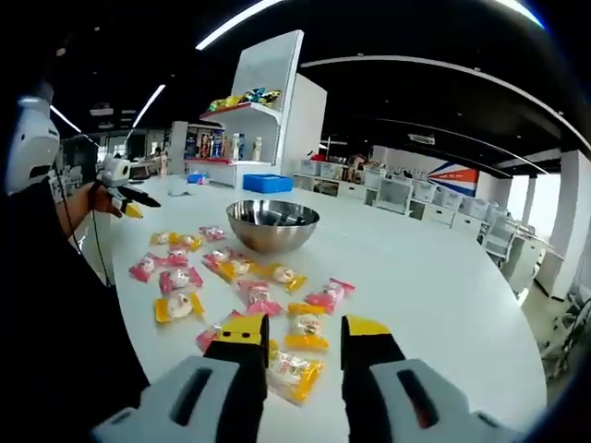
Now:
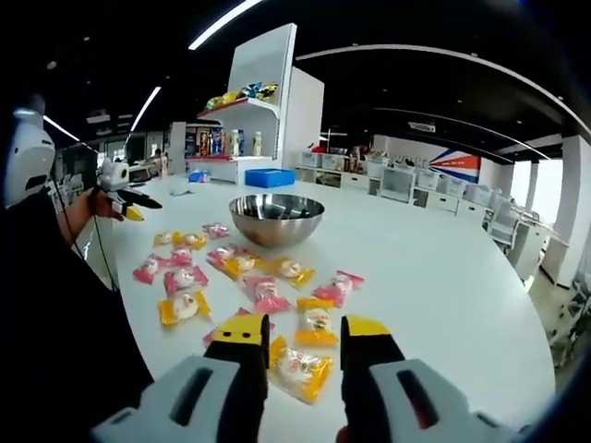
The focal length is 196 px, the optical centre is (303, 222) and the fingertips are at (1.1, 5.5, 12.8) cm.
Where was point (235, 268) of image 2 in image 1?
[230, 271]
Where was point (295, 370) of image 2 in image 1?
[284, 372]
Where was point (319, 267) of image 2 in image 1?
[312, 274]
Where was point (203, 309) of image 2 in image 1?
[197, 310]
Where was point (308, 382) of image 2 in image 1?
[297, 384]
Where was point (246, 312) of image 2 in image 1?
[238, 314]
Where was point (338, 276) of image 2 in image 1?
[330, 283]
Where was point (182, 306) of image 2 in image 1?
[176, 306]
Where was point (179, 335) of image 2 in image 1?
[173, 333]
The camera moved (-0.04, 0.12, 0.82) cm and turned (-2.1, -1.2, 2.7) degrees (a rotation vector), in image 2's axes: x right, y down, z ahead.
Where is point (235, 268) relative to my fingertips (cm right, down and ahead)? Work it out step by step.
In image 1: (230, 271)
Lens distortion: small
Corrected for the turn = (230, 271) rotated by (2.1, 1.2, -2.7) degrees = (237, 266)
Parallax in x = 237 - 235 = 2 px, too small to triangulate
Depth by eye ≈ 30.6 cm
Right of the camera ≈ -11.3 cm
Down from the camera ≈ 7.6 cm
Offset = (right, down, depth) - fingertips = (-11.3, 7.6, 30.6) - (1.1, 5.5, 12.8) = (-12.4, 2.1, 17.8) cm
Would closing now pinch that exact spot? no
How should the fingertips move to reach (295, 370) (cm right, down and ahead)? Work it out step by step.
In image 1: (284, 372)
Lens distortion: too large to triangulate
Depth by eye ≈ 14.7 cm
Right of the camera ≈ -0.8 cm
Down from the camera ≈ 14.2 cm
Offset = (right, down, depth) - fingertips = (-0.8, 14.2, 14.7) - (1.1, 5.5, 12.8) = (-1.9, 8.7, 1.9) cm
Would closing now pinch that exact spot? no
